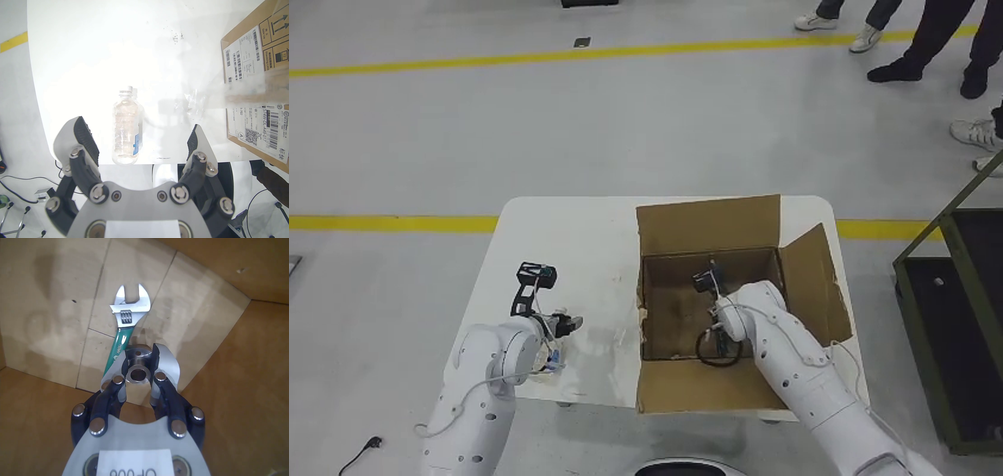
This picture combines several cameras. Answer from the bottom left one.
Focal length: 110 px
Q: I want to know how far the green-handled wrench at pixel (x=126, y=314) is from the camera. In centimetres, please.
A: I'd say 12.6 centimetres.
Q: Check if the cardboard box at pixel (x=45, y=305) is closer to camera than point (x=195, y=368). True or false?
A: true
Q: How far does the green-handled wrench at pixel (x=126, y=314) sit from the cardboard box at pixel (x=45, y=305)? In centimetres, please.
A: My estimate is 9.9 centimetres.
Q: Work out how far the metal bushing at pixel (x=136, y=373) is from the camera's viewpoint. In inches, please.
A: About 4.9 inches from the camera.
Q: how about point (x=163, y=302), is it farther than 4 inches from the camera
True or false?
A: true
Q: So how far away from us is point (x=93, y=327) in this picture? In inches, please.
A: About 5.5 inches.
